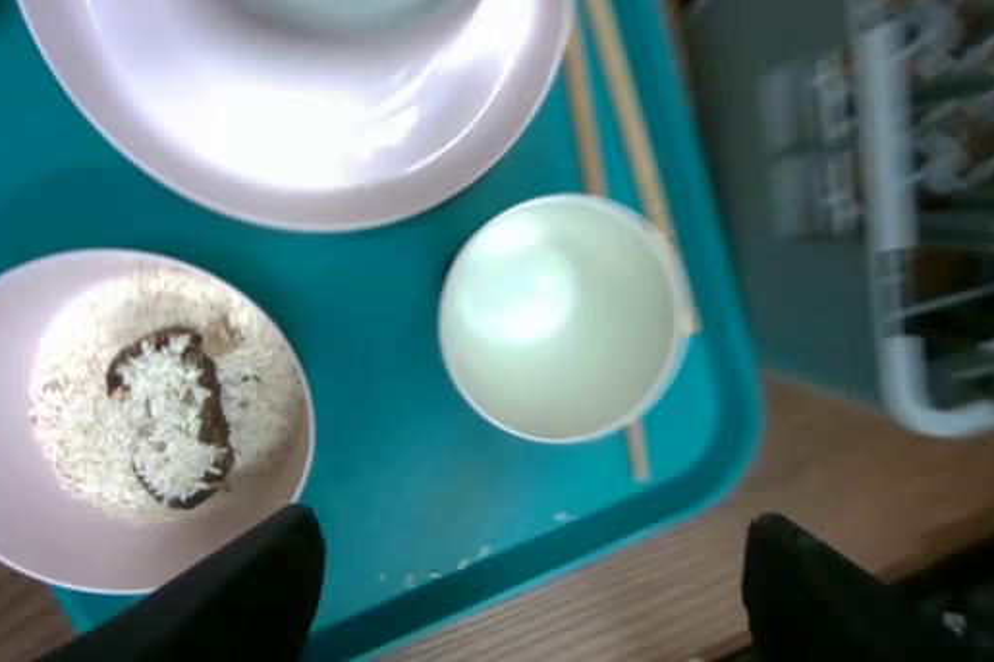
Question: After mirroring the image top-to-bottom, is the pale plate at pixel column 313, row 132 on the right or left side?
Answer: left

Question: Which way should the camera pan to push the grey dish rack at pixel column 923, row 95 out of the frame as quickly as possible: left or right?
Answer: left

